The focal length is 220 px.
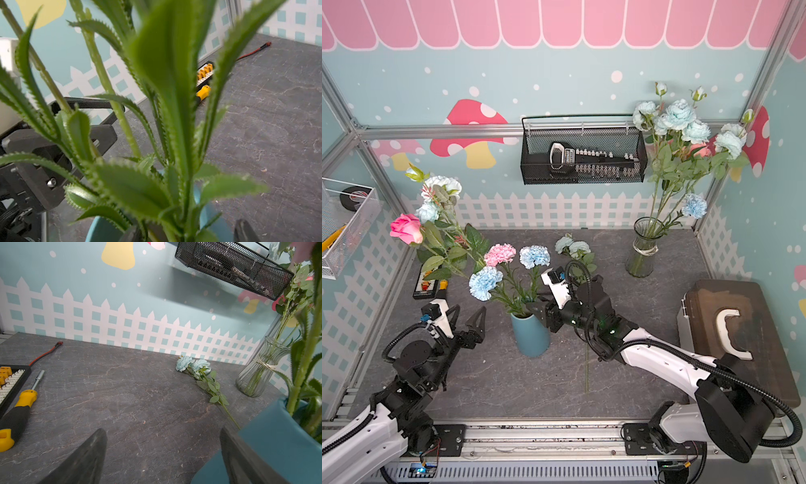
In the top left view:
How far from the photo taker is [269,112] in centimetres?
40.9

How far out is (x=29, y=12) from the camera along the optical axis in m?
0.521

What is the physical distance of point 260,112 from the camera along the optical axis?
421 millimetres

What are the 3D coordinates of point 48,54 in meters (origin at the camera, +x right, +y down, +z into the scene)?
(-0.277, -0.154, 0.570)

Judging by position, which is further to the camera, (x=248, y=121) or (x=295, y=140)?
(x=248, y=121)

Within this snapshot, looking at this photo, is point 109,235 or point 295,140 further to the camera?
point 295,140

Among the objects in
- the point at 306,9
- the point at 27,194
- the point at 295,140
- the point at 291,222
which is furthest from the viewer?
the point at 306,9

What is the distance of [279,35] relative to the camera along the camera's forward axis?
62.3 centimetres

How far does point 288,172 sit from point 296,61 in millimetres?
295

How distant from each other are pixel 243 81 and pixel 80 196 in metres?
0.480

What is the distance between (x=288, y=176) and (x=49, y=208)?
31.2 cm

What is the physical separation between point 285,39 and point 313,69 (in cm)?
16.5

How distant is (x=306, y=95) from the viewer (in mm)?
398

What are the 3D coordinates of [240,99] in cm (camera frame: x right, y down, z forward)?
(18.3, -4.7, 47.2)

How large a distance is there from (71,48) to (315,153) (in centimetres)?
58.8

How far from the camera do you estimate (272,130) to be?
1.239 feet

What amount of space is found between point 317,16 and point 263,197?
461 millimetres

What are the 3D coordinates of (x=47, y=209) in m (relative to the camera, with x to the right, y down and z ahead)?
(-0.096, 0.071, 0.198)

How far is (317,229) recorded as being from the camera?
25.0 centimetres

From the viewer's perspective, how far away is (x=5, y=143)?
0.179 meters

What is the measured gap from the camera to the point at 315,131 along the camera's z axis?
0.339 meters

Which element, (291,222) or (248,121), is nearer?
(291,222)

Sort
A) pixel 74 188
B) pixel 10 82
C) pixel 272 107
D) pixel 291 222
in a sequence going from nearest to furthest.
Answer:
pixel 10 82
pixel 74 188
pixel 291 222
pixel 272 107
